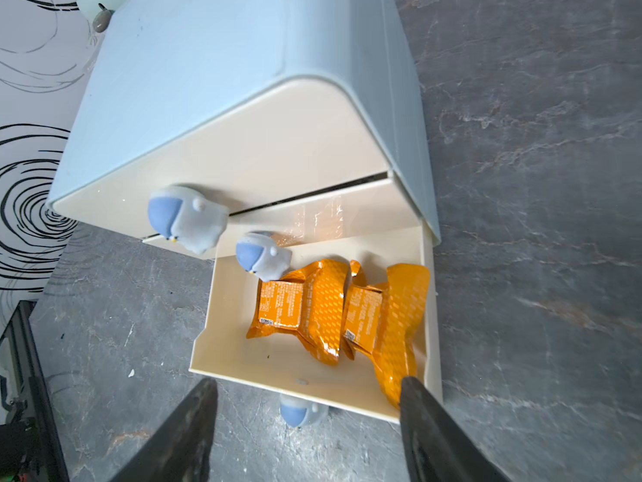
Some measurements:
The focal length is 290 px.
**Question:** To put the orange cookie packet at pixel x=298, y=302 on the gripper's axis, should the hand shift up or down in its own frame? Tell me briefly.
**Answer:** Move the gripper down.

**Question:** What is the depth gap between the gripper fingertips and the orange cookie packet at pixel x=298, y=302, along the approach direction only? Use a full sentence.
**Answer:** The approach depth from the fingertips to the orange cookie packet at pixel x=298, y=302 is about 11.0 cm.

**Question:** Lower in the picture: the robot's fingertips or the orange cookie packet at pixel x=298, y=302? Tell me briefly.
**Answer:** The robot's fingertips are lower in the picture.

